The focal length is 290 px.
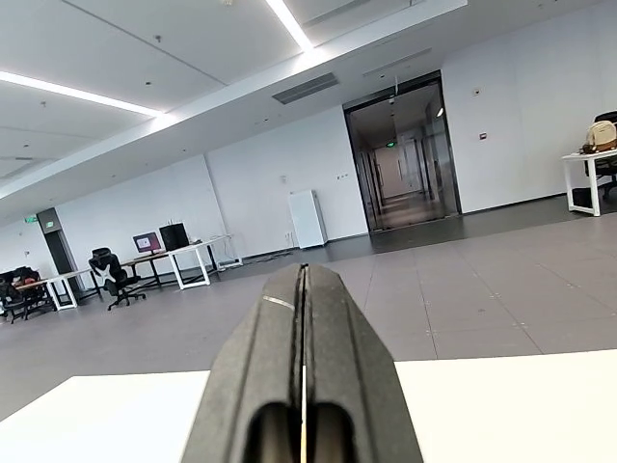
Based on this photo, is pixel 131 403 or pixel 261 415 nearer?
pixel 261 415

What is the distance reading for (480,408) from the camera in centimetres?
34.3

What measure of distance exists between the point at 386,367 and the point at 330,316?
0.60 inches

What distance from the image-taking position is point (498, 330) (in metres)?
1.437

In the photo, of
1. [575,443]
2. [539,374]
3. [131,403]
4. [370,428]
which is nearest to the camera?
[370,428]

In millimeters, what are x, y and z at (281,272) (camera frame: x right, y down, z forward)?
(-7, 6, 82)

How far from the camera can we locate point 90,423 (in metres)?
0.525

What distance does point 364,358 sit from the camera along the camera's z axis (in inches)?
2.36

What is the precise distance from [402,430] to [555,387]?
0.422m

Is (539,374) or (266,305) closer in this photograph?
(266,305)

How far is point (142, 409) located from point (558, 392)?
62.8 centimetres

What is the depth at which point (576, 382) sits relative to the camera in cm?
34.2

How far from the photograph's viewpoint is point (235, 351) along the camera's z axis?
6.1 centimetres

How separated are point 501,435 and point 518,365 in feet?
0.420

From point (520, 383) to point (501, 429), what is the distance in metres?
0.081

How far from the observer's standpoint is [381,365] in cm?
6.0

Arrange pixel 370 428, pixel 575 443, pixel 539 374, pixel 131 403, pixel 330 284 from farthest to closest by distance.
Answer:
pixel 131 403 → pixel 539 374 → pixel 575 443 → pixel 330 284 → pixel 370 428

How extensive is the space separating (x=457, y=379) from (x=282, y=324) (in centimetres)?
42.5

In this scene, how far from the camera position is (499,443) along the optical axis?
297 millimetres

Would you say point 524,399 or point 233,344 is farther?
point 524,399

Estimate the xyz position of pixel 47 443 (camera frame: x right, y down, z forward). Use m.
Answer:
(-0.452, 0.338, 0.500)

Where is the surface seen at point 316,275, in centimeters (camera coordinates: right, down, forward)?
(0.3, 0.7, 7.9)

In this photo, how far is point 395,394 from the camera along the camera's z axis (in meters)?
0.057
